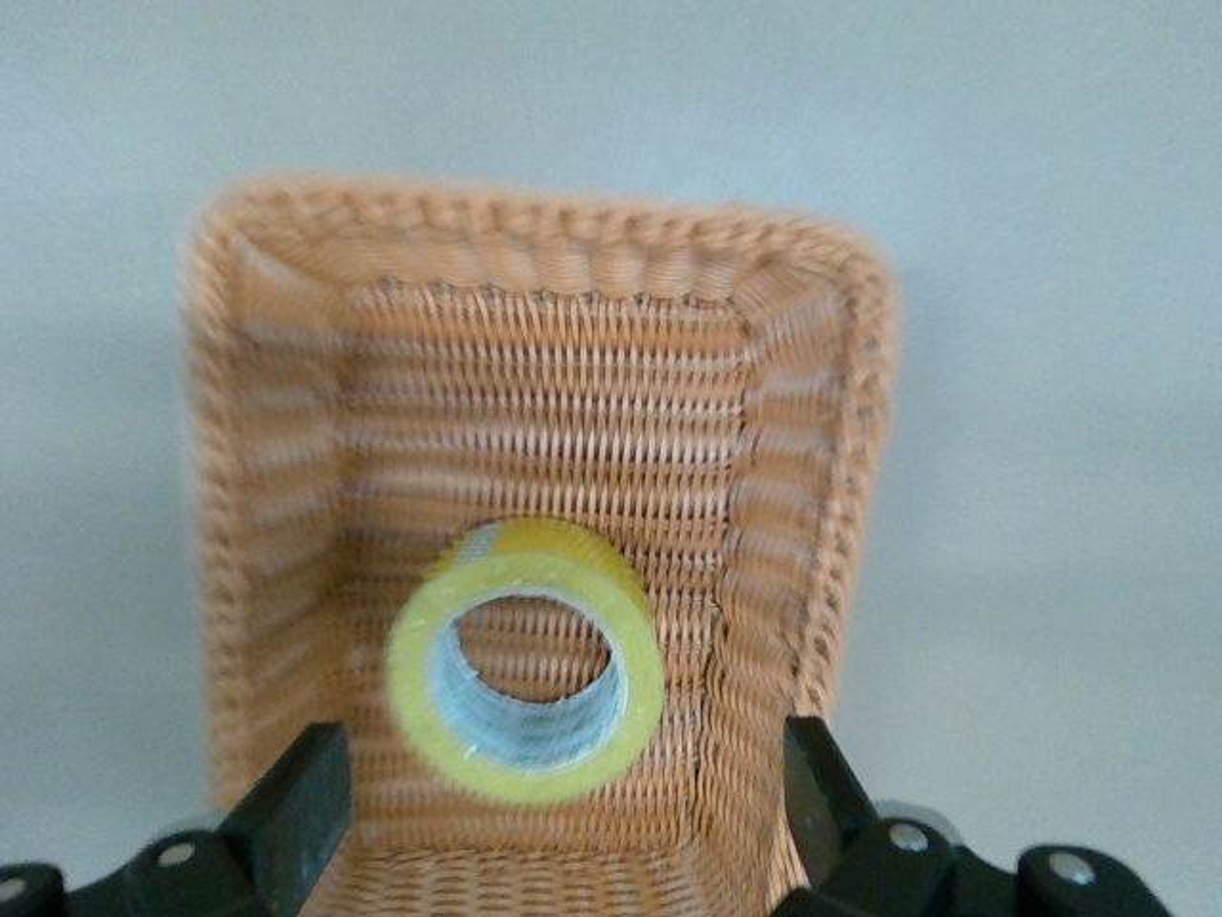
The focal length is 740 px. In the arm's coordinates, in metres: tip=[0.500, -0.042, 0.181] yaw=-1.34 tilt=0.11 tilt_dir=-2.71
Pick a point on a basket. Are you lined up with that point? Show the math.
Basket: pixel (426, 363)
Going straight down, the gripper lands at: (577, 536)
Offset right in the picture ≈ -0.061 m
Offset up in the picture ≈ 0.068 m
Picture right, in the arm's axes = (cos(yaw), sin(yaw)) = (cos(-1.34), sin(-1.34)) = (0.229, -0.973)
Picture up, in the arm's axes = (-sin(yaw), cos(yaw)) = (0.973, 0.229)
Move = offset right · picture right + offset up · picture up = -0.061 · (0.229, -0.973) + 0.068 · (0.973, 0.229) = (0.052, 0.075) m
Goal = tip + move = (0.500, -0.042) + (0.052, 0.075) = (0.552, 0.033) m
Distance to move = √(0.052² + 0.075²) = 0.091 m
Lined up (within 0.02 m)? 0.091 ≥ 0.02, so no
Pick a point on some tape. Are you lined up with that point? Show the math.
Tape: pixel (510, 749)
Going straight down, the gripper lands at: (577, 536)
Offset right in the picture ≈ -0.030 m
Offset up in the picture ≈ -0.092 m
Picture right, in the arm's axes = (cos(yaw), sin(yaw)) = (cos(-1.34), sin(-1.34)) = (0.229, -0.973)
Picture up, in the arm's axes = (-sin(yaw), cos(yaw)) = (0.973, 0.229)
Move = offset right · picture right + offset up · picture up = -0.030 · (0.229, -0.973) + (-0.092) · (0.973, 0.229) = (-0.096, 0.008) m
Goal = tip + move = (0.500, -0.042) + (-0.096, 0.008) = (0.404, -0.034) m
Distance to move = √((-0.096)² + 0.008²) = 0.096 m
Lined up (within 0.02 m)? 0.096 ≥ 0.02, so no
